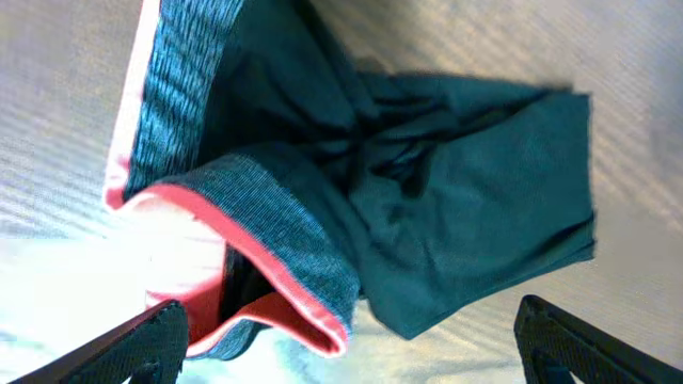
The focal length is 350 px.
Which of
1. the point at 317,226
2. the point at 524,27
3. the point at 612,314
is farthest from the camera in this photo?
the point at 612,314

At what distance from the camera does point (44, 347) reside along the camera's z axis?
0.21 metres

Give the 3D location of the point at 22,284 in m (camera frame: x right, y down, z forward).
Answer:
(-0.189, 0.054, 0.201)

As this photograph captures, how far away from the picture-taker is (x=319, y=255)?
0.18m

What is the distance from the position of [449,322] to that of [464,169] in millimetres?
138

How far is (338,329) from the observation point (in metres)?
0.17

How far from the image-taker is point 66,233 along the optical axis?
0.674ft

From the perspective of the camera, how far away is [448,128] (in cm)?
24.9

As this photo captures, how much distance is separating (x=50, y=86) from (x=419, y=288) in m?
0.25

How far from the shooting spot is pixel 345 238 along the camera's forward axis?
0.655ft

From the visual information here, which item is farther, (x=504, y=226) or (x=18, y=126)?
(x=504, y=226)

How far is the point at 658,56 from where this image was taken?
33.2 cm

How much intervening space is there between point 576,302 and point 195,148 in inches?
14.28

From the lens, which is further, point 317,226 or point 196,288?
point 196,288

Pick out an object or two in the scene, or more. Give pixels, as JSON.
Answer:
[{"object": "red-lined band", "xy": [266, 287]}]

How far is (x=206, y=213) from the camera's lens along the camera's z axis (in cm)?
14.9

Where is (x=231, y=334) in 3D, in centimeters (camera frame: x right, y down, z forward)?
(-6.3, 7.9, 19.2)

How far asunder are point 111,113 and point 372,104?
0.532 feet
